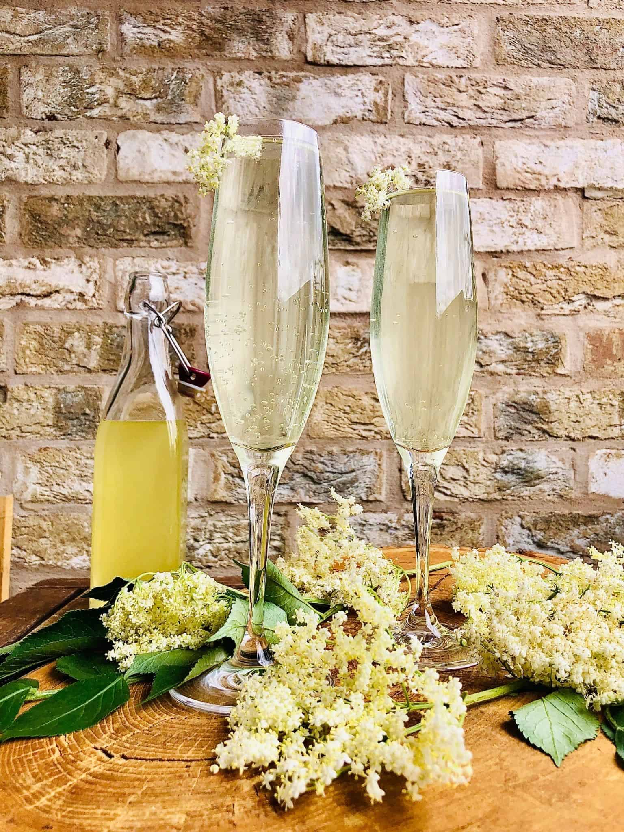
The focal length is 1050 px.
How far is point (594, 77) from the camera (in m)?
1.051
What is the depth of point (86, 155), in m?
1.022
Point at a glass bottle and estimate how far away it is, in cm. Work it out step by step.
Position in the image: (141, 452)
Opposite edges: (133, 577), (150, 274)
Span in pixels = √((150 - 133)² + (577 - 274)²) = 303 px
True span ≈ 20.2 cm
Distance from the camera = focal length × true span / span in pixels = 1050 × 20.2 / 303 = 70.0 cm
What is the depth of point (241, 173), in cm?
51.7
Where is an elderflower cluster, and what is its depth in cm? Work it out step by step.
Position in the image: (343, 713)
Opposite edges: (234, 708), (461, 716)
Span in pixels = √((461 - 234)² + (716 - 708)²) = 227 px
True span ≈ 9.0 cm
Distance from the camera = focal length × true span / span in pixels = 1050 × 9.0 / 227 = 41.6 cm
